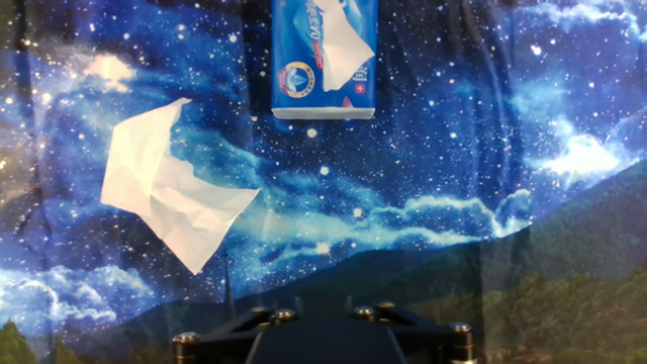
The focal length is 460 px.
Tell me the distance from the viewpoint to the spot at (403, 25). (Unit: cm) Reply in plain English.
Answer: The distance from the camera to the spot at (403, 25) is 44.6 centimeters.
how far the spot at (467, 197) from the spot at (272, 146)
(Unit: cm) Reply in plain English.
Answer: The distance from the spot at (467, 197) to the spot at (272, 146) is 19.7 centimeters.
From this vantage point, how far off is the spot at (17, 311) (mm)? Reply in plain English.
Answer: The camera sees the spot at (17, 311) at a depth of 439 millimeters.
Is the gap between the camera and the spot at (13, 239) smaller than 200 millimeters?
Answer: no
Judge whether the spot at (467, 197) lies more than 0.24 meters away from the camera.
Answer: yes
